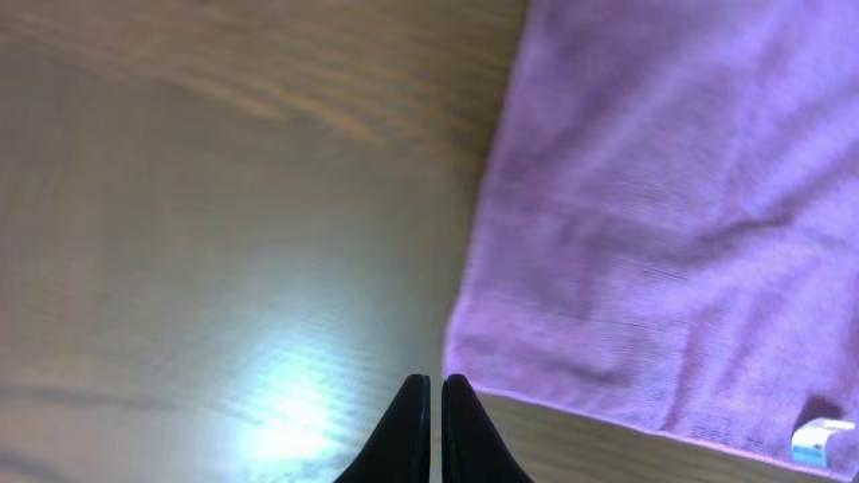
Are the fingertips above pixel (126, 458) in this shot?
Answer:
Yes.
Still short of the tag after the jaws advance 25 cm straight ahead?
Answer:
No.
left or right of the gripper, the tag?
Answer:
Right.
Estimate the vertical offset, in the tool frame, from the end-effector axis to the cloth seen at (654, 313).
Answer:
Down: 8.6 cm.
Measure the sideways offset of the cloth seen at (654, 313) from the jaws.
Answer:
Right: 13.8 cm.
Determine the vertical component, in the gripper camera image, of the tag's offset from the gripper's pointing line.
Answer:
Down: 15.1 cm.
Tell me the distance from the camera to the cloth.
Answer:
Approximately 27.0 cm.
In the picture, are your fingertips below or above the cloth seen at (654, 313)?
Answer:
Below.
